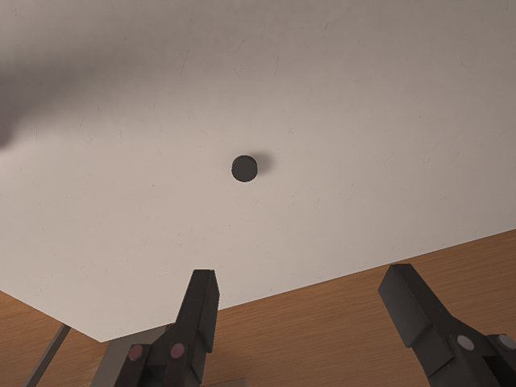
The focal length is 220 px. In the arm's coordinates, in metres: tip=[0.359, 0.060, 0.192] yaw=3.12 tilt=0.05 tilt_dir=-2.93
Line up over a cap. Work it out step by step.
Cap: at (244, 168)
Spot straight below the gripper: (267, 147)
Offset right in the picture ≈ -0.030 m
Offset up in the picture ≈ -0.022 m
Picture right, in the arm's axes = (cos(yaw), sin(yaw)) = (cos(3.12), sin(3.12)) = (-1.000, 0.022)
Picture up, in the arm's axes = (-sin(yaw), cos(yaw)) = (-0.022, -1.000)
Move = offset right × picture right + offset up × picture up = -0.030 × (-1.000, 0.022) + (-0.022) × (-0.022, -1.000) = (0.030, 0.021) m
New position = tip + move = (0.359, 0.060) + (0.030, 0.021) = (0.389, 0.081) m
Distance to move = √(0.030² + 0.021²) = 0.037 m
Lined up already (within 0.02 m)? 0.037 ≥ 0.02, so no
